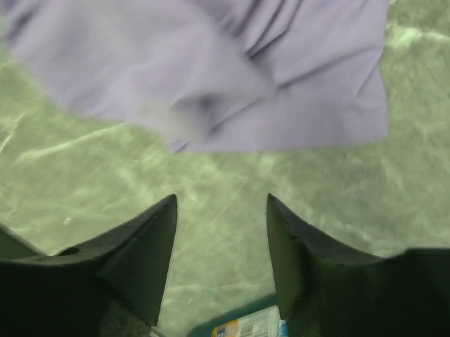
claw tip to the lavender cloth @ (219, 75) distance:
7.5 centimeters.
